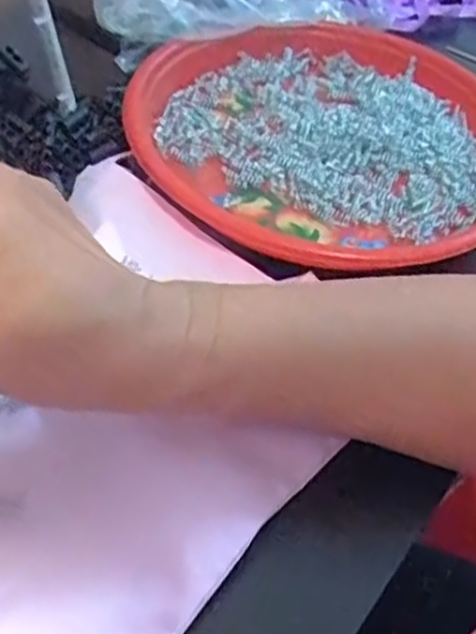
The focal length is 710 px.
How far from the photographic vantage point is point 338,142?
423 millimetres

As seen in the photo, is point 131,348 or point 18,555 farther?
point 18,555

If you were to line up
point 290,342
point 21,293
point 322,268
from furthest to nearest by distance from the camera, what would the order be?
point 322,268, point 290,342, point 21,293

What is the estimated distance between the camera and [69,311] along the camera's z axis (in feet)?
0.74

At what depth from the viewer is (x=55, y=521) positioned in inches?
11.12

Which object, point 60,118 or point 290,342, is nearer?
point 290,342

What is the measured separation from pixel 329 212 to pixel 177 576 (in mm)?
213

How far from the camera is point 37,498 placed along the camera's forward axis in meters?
0.29

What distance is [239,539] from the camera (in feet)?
0.90

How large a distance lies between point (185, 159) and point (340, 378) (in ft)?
0.65

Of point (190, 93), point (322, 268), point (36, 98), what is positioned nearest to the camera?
point (322, 268)

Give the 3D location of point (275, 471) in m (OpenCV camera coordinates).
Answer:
(0.016, 0.063, 0.295)

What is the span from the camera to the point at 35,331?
0.727 feet

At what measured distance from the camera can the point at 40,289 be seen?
222 mm

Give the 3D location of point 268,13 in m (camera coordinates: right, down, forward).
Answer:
(0.022, -0.220, 0.506)

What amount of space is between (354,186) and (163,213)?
11.2cm

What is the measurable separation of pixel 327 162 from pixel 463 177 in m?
0.08

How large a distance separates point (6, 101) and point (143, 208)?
10.3cm

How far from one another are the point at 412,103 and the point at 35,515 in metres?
0.34

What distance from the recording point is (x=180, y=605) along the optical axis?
0.858 ft

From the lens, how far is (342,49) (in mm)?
504

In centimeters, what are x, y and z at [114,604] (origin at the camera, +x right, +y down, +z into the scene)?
(-4.5, 10.5, 26.5)

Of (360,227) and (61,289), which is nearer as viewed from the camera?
(61,289)
